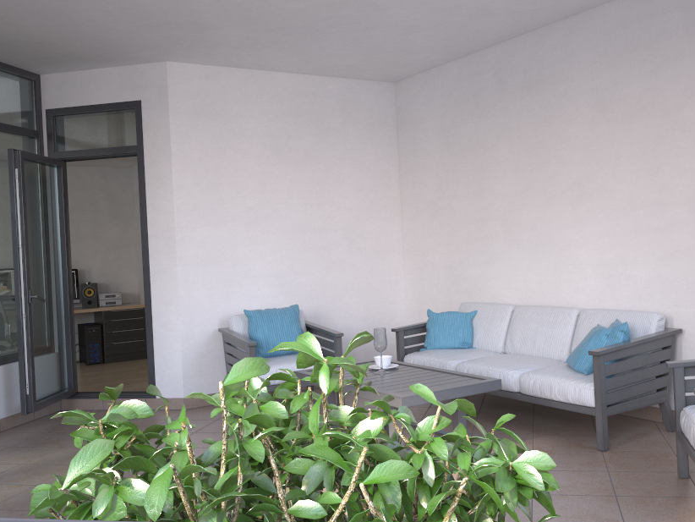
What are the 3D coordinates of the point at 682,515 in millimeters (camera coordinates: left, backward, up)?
(-1504, -3319, -1142)

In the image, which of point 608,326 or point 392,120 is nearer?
point 608,326

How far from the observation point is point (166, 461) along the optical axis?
99 cm

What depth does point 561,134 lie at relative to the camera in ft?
18.3

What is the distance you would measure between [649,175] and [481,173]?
5.60ft

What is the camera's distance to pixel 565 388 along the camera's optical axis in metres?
4.60

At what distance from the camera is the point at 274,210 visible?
6.76 m

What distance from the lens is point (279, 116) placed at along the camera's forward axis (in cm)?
679

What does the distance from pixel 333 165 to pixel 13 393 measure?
3326 mm

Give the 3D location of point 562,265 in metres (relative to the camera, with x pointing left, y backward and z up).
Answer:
(-1.64, -5.65, -0.03)

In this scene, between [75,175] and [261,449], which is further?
[75,175]

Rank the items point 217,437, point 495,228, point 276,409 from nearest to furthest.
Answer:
1. point 276,409
2. point 217,437
3. point 495,228

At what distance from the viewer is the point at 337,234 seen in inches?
279

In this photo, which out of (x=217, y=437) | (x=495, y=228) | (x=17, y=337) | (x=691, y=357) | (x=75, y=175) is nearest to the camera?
(x=691, y=357)

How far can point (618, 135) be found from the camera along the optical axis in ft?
16.8

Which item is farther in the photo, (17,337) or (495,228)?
(495,228)

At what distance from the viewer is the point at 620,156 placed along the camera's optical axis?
5133 millimetres

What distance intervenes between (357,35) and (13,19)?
7.83 ft

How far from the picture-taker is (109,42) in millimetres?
5675

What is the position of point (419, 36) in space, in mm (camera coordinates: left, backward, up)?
(-566, -5828, 1755)

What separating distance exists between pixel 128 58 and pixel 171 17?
1174 mm

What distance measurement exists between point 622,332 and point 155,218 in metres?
3.83

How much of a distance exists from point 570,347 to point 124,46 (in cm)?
402
